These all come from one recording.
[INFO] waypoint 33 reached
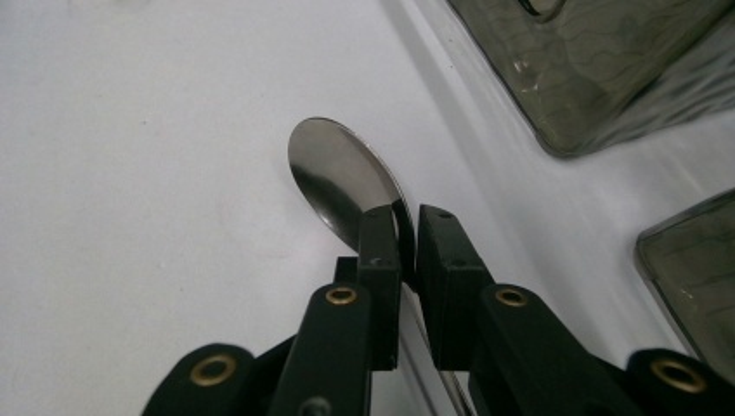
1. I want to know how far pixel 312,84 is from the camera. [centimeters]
14.6 cm
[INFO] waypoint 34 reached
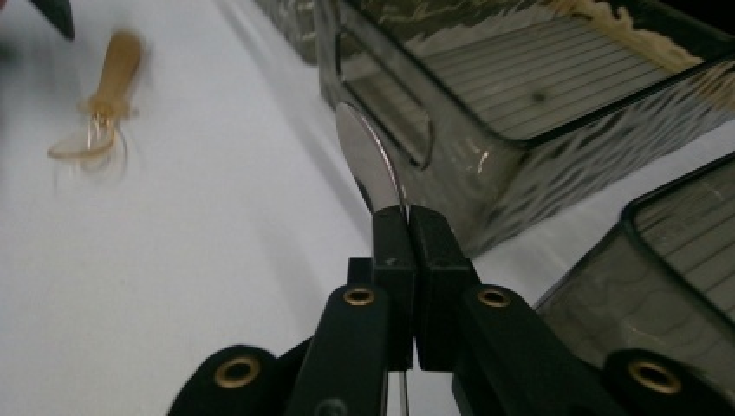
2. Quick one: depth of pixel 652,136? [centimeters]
17.9 cm
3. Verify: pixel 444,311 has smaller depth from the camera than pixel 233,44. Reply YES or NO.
YES
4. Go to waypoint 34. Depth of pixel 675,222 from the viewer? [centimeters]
18.8 cm
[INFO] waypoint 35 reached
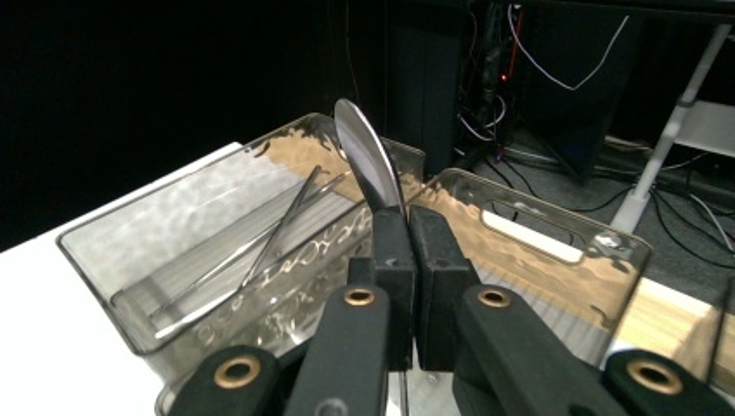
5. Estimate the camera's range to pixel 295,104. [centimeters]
152.6 cm
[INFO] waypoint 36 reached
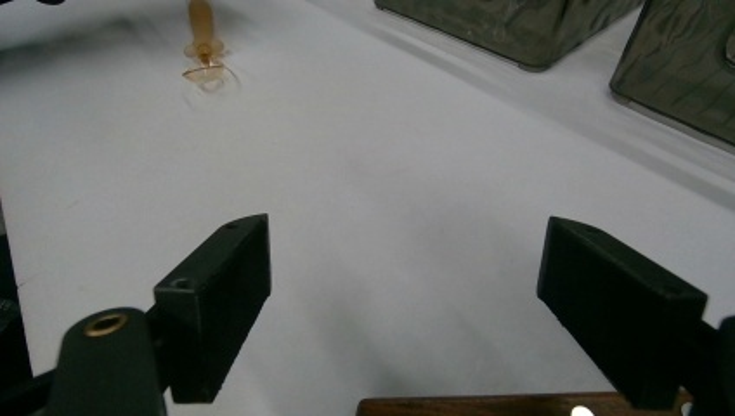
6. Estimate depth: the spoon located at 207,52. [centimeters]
26.4 cm
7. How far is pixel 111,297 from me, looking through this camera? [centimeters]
15.4 cm
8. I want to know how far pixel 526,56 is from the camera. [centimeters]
20.6 cm
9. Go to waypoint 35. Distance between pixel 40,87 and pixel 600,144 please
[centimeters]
150.4 cm
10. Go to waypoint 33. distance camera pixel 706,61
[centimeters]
10.0 cm
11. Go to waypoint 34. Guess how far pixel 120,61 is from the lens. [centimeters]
24.7 cm
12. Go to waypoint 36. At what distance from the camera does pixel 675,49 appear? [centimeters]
15.5 cm
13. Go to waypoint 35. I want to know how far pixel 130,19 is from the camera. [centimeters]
91.0 cm
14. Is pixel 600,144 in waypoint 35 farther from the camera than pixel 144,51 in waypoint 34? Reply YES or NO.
YES
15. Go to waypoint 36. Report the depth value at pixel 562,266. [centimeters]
8.8 cm
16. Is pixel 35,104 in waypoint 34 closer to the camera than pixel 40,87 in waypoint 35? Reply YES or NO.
YES
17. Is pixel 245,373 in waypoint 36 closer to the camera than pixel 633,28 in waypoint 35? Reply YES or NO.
YES
